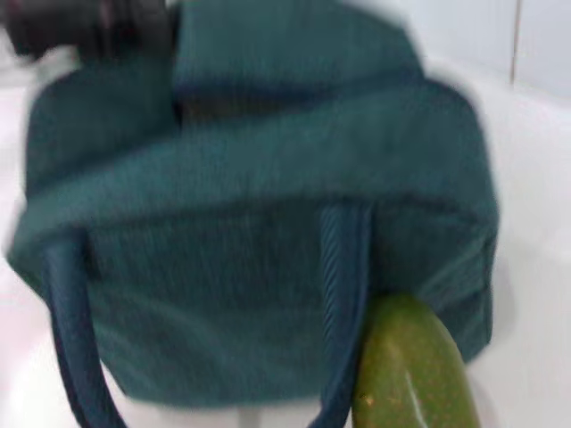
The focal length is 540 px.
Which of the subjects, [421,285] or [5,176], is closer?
[421,285]

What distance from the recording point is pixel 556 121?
19.05 inches

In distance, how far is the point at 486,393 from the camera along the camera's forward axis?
1.111 ft

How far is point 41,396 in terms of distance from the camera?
389 mm

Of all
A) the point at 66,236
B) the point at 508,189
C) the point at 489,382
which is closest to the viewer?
the point at 66,236

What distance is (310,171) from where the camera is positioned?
0.715ft

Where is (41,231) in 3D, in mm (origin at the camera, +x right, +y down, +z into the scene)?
(-104, 7, 228)

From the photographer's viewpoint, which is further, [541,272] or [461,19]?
[461,19]

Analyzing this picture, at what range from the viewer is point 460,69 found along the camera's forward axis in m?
0.568

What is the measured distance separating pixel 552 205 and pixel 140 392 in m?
0.331

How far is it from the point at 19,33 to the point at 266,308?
17.3 cm

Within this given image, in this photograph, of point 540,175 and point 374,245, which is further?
point 540,175

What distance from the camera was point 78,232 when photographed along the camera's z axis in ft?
0.730

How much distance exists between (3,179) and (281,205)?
1.426ft

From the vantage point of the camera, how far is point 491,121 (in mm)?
496

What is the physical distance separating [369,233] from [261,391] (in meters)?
0.147

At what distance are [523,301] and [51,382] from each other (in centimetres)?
33.9

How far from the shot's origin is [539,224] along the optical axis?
41.3 centimetres

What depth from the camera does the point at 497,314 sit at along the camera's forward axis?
0.371 metres

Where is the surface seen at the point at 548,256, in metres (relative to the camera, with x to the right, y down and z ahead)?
(0.186, 0.029, 0.395)

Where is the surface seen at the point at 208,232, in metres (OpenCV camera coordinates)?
(-0.034, 0.007, 0.218)

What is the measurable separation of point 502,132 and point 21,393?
1.449ft

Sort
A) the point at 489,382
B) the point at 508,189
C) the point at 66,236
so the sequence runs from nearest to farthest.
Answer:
the point at 66,236
the point at 489,382
the point at 508,189
